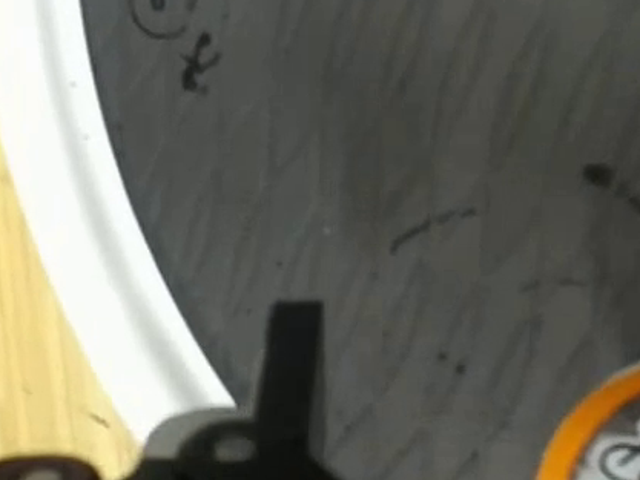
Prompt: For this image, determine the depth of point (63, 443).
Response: Approximately 45.2 cm.

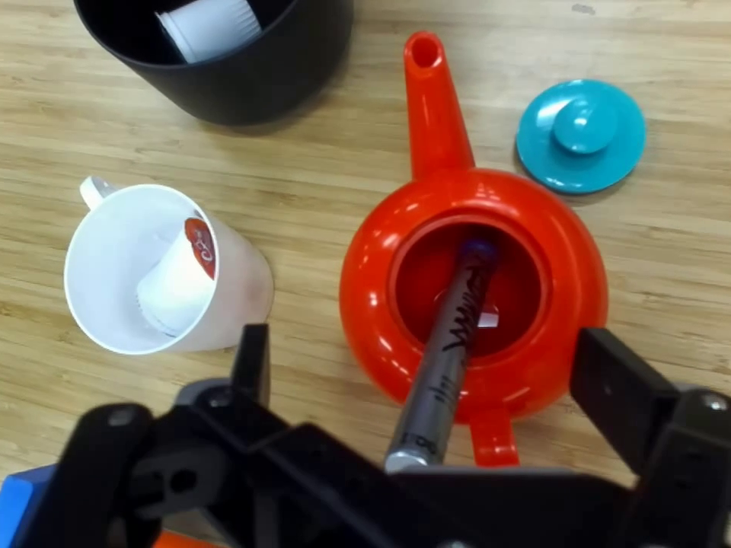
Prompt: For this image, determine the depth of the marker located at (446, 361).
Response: Approximately 17.5 cm.

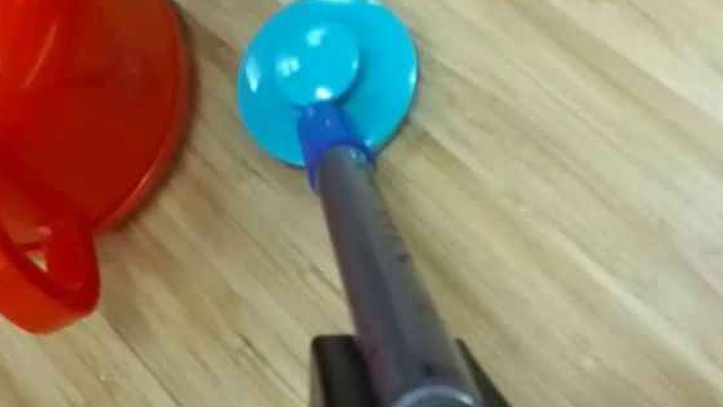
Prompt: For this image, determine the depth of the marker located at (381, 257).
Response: Approximately 18.3 cm.

